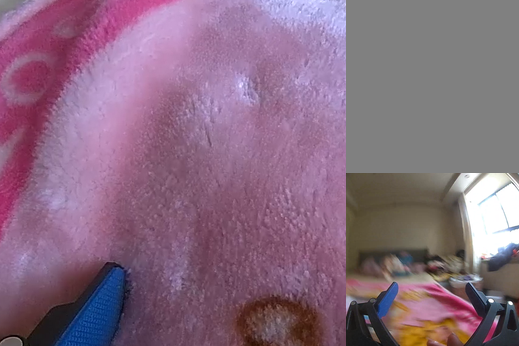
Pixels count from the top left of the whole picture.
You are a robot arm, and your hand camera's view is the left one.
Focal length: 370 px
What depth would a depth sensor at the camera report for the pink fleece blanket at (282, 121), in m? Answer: 0.121
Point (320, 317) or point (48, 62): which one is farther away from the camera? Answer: point (48, 62)
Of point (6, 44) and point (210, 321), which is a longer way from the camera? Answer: point (6, 44)
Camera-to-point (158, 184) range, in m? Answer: 0.111
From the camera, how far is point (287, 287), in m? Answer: 0.088
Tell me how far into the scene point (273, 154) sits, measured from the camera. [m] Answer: 0.113
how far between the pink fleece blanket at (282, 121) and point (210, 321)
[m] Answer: 0.070
